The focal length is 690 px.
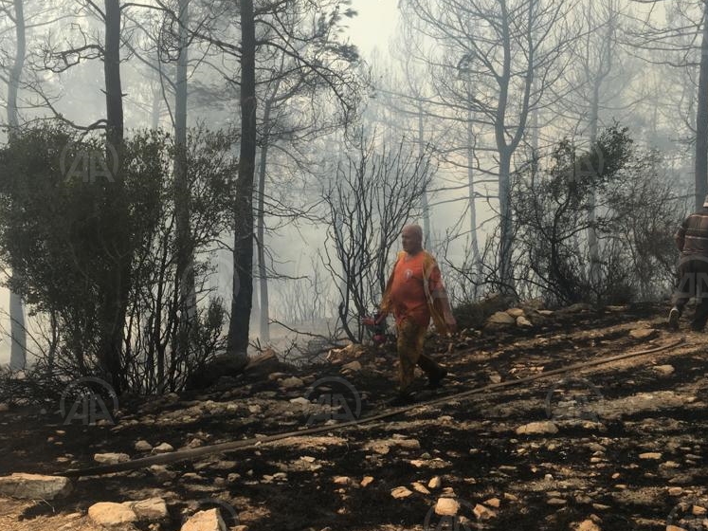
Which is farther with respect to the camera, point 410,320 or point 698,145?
point 698,145

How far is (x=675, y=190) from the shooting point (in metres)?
31.9

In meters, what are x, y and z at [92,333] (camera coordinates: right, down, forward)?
(-2.55, 0.66, 6.52)

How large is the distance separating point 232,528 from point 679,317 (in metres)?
6.93

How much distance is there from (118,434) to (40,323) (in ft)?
5.68

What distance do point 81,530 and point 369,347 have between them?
5.86m

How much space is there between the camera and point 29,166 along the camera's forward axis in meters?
6.86

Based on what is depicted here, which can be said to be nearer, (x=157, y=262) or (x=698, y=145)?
(x=157, y=262)

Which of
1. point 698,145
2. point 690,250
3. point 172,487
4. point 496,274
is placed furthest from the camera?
point 698,145

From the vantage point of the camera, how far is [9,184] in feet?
22.5

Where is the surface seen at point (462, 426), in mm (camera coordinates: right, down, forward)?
(859, 1277, 5578)

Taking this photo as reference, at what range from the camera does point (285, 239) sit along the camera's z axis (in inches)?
1822

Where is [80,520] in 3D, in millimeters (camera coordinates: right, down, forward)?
(-1542, 1432, 3787)

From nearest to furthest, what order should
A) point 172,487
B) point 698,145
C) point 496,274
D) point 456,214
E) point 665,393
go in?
point 172,487 → point 665,393 → point 496,274 → point 698,145 → point 456,214

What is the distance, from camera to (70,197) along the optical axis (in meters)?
6.35

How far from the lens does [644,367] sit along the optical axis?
7.29 m

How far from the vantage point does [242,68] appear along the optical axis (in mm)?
10672

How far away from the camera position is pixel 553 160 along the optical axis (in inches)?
469

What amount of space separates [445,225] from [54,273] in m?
51.8

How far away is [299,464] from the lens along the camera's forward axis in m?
4.75

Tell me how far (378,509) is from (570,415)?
2.39m

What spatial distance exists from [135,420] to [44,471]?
56.1 inches
